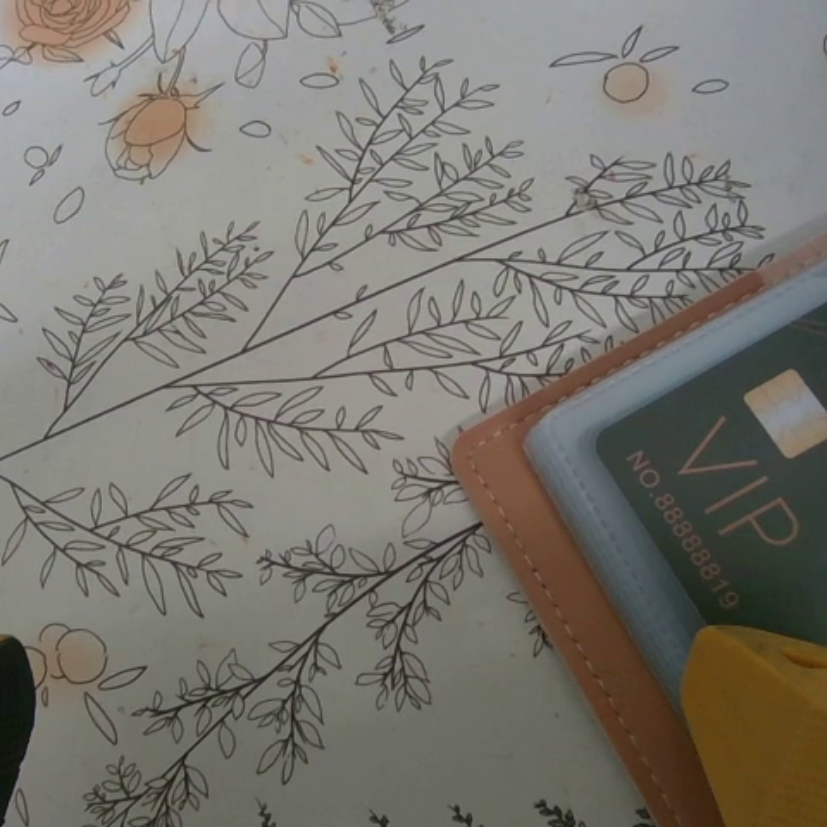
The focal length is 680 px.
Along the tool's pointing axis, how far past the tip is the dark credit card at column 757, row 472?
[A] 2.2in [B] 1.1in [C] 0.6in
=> [C] 0.6in
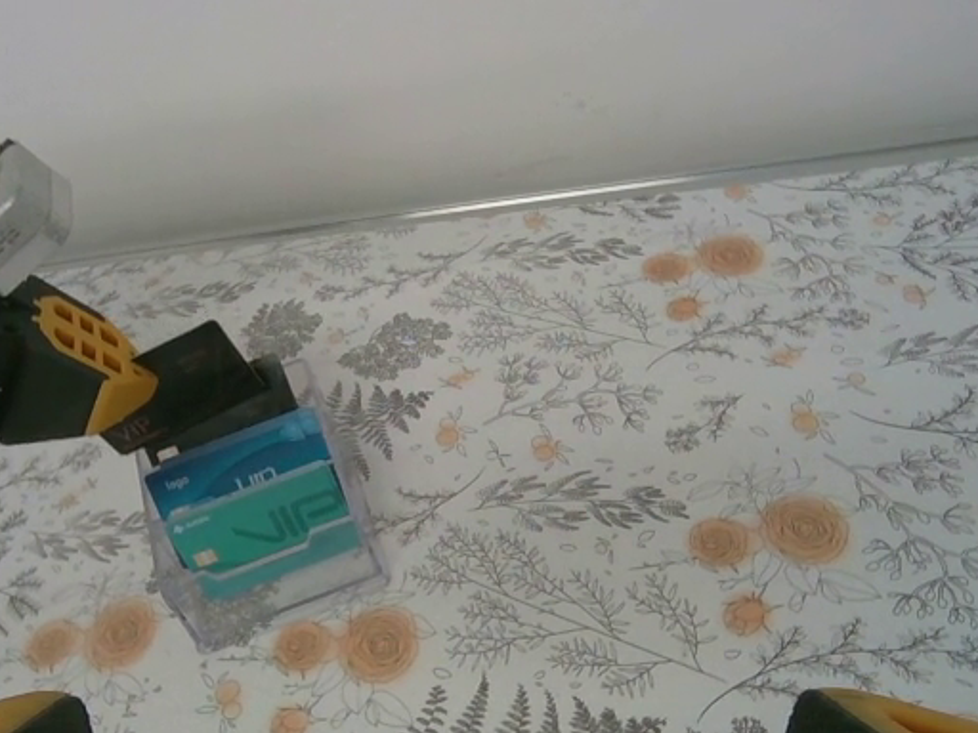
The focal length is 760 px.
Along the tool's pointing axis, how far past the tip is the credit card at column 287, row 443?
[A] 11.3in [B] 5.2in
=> [A] 11.3in
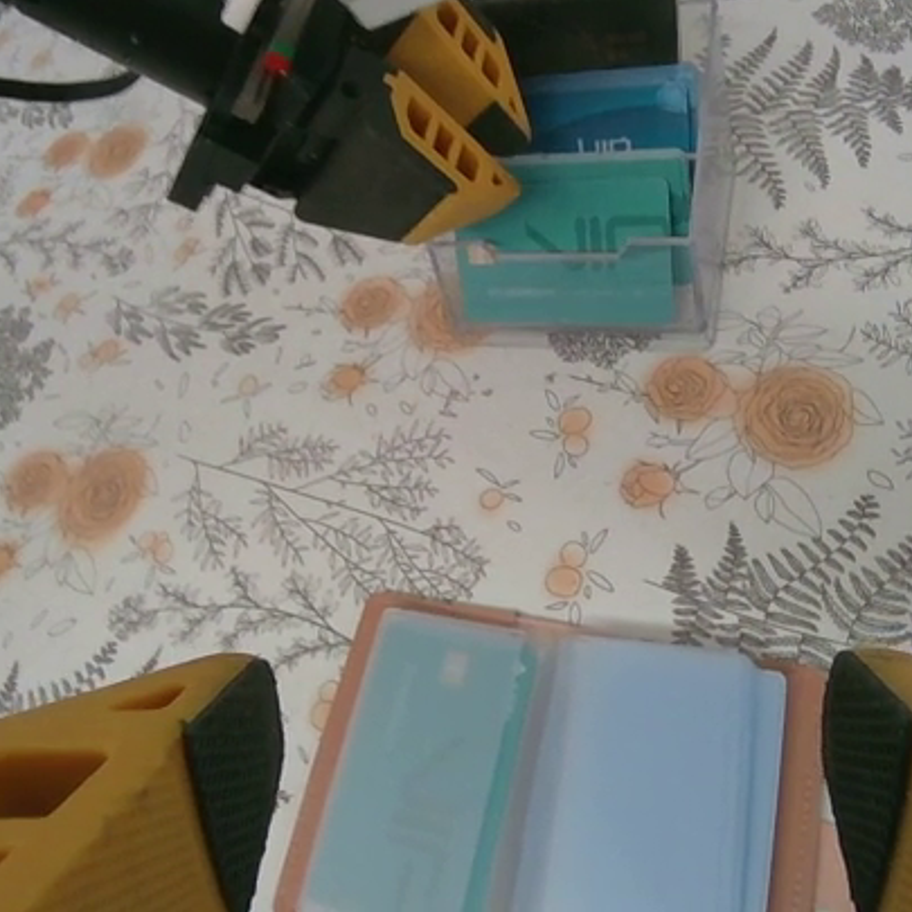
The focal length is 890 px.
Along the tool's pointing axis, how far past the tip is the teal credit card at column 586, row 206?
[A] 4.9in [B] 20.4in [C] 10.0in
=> [C] 10.0in
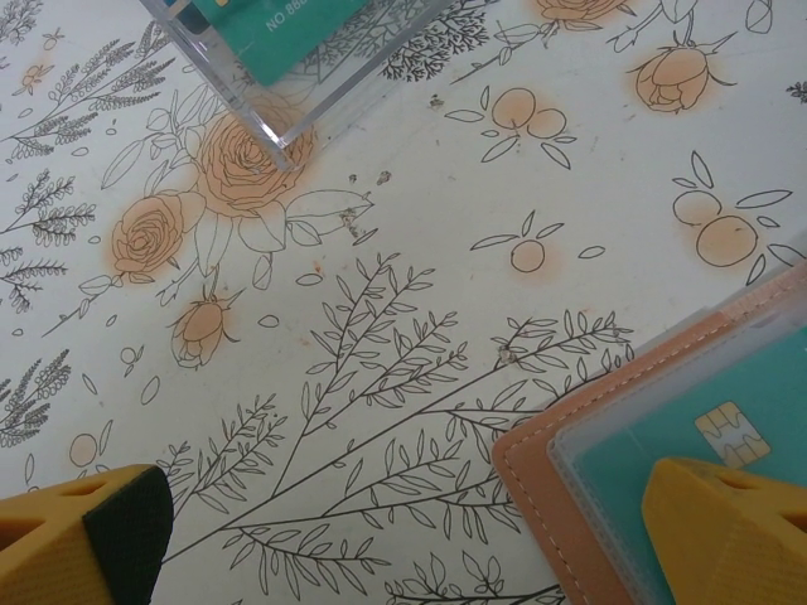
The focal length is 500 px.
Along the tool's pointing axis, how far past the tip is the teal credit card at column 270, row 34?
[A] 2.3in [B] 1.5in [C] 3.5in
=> [C] 3.5in
